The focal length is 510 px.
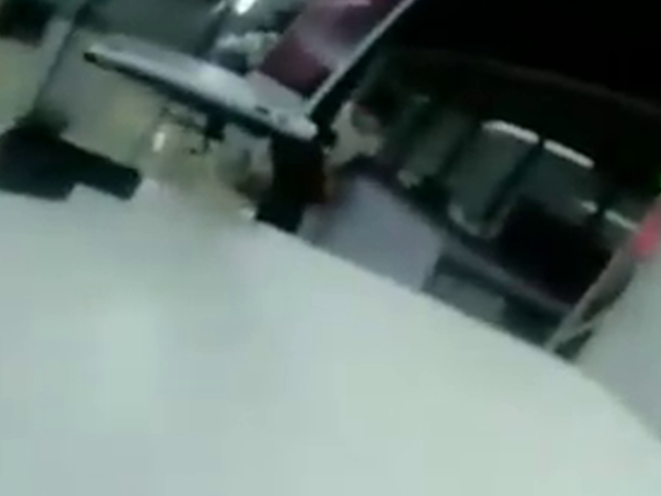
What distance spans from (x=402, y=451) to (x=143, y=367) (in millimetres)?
173

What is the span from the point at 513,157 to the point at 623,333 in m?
1.878

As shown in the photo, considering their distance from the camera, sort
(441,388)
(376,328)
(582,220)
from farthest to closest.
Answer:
(582,220)
(376,328)
(441,388)

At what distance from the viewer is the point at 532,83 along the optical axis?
399.8cm

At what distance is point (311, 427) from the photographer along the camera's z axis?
0.286 meters

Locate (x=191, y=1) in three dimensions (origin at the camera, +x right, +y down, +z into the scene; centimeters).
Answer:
(-117.9, -198.7, 361.8)

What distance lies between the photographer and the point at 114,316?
28.6cm

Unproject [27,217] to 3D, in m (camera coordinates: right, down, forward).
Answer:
(-0.228, -0.037, 0.336)

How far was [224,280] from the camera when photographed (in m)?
0.420

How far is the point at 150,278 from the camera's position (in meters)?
0.353

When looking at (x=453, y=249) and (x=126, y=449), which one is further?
(x=453, y=249)

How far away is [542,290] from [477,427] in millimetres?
2283

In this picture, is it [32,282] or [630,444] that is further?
[630,444]

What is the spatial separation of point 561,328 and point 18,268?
2854mm

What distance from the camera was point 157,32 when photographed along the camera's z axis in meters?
3.585

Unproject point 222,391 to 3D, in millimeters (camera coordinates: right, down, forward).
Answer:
(-62, 76, 274)

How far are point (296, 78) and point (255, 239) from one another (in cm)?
20.5

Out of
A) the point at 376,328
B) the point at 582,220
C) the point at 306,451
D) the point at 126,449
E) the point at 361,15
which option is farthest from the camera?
the point at 582,220

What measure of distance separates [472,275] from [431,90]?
9.822 feet

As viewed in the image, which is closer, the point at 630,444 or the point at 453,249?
the point at 630,444

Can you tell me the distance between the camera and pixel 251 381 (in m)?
0.299

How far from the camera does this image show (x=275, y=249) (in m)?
0.577

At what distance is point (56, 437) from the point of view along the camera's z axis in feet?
0.592
